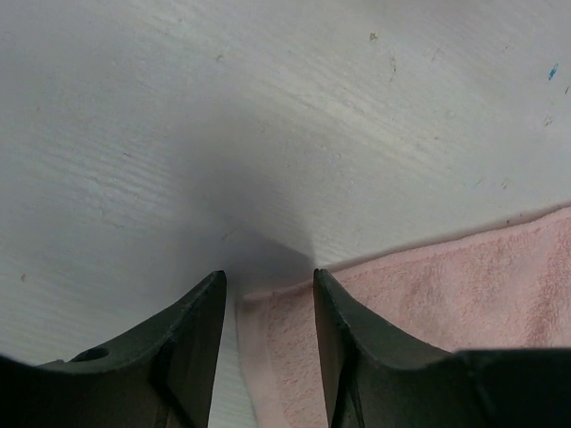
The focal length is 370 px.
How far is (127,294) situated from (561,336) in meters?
0.205

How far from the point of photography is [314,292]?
0.143 metres

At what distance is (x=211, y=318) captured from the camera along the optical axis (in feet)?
0.367

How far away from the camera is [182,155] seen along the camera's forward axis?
13.1 centimetres

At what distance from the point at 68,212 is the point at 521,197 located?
0.594 ft

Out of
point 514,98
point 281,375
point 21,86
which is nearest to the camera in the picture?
point 21,86

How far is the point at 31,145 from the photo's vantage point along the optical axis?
12.3 centimetres

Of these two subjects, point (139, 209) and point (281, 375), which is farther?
point (281, 375)

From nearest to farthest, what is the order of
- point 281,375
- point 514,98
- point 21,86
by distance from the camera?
point 21,86
point 514,98
point 281,375

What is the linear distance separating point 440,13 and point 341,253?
9.6 centimetres

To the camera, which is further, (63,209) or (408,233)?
(408,233)

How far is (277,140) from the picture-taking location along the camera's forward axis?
0.134 meters

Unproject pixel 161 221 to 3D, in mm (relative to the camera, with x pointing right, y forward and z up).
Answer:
(-46, 137, -3)

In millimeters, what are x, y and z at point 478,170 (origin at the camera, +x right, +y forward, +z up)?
(79, 148, 18)

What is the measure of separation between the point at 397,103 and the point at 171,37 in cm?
8.2

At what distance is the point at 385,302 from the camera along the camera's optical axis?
0.159 metres

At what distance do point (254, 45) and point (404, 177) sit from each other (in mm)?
75

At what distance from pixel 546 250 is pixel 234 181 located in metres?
0.141

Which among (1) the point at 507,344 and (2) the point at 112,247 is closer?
(2) the point at 112,247

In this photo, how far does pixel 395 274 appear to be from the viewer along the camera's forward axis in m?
0.155

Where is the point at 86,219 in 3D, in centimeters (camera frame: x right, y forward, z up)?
(-7.2, 13.3, -0.2)

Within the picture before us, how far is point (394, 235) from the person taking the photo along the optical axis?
152mm

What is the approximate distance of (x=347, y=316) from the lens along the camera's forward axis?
9.5cm
